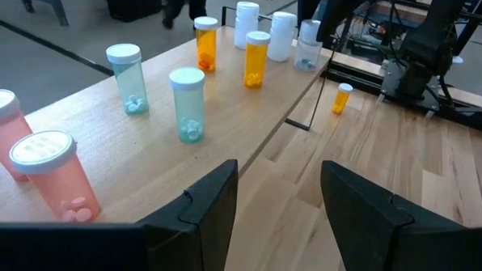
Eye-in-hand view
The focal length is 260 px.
1. Which way do you tap the small orange bottle @ <205, 23>, left or right in this view, to open the gap between it and the white cap @ <123, 52>?
[a] left
[b] right
[b]
2. If the image were spun a whole turn in its own plane, would the white cap @ <123, 52> lie to the right or left of the small orange bottle @ <205, 23>?
[a] left
[b] right
[a]
3. To drag a selection box from the center of the pink bottle @ <44, 154> to the center of the small orange bottle @ <205, 23> in top-origin pixel coordinates, would the y displacement be negative or positive?
[a] negative
[b] positive
[a]
4. Which half of the photo would a careless crop have to discard to lose the pink bottle @ <44, 154>, left or right?
[a] right
[b] left
[b]
5. A curtain is lowered over the photo from its top edge. Which of the small orange bottle @ <205, 23> or the pink bottle @ <44, 154> gets covered first?
[a] the small orange bottle
[b] the pink bottle
[a]
6. As a diptych made by cutting this image in two, which panel omits the pink bottle @ <44, 154>, left or right?
[a] left
[b] right
[b]
